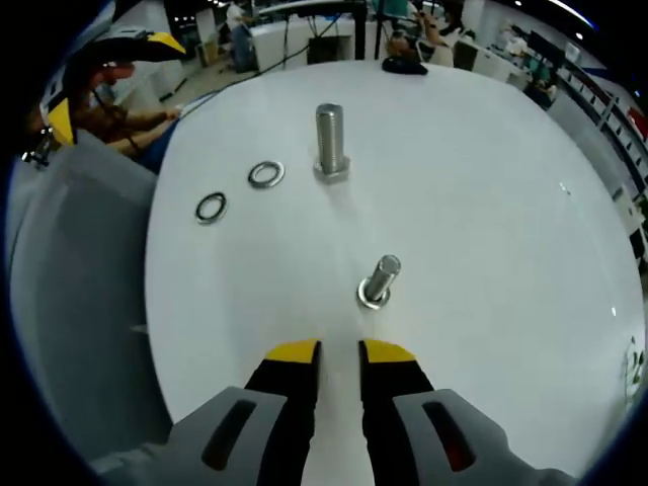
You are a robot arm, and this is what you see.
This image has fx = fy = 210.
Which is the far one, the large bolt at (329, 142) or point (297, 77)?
Point (297, 77) is deeper.

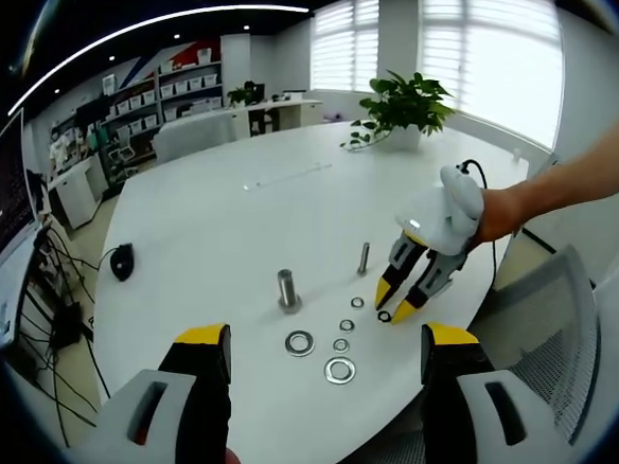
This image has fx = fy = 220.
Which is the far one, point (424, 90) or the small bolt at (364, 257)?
Point (424, 90) is deeper.

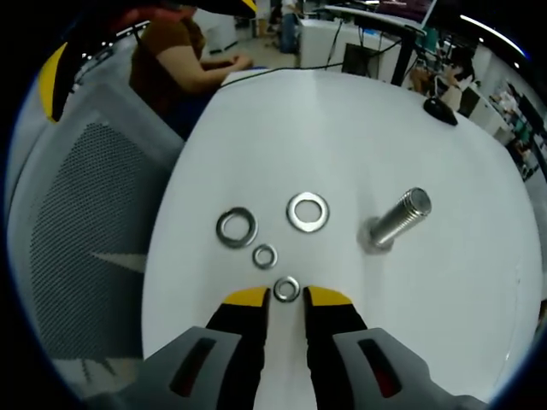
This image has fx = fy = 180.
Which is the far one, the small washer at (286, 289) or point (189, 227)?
Point (189, 227) is deeper.

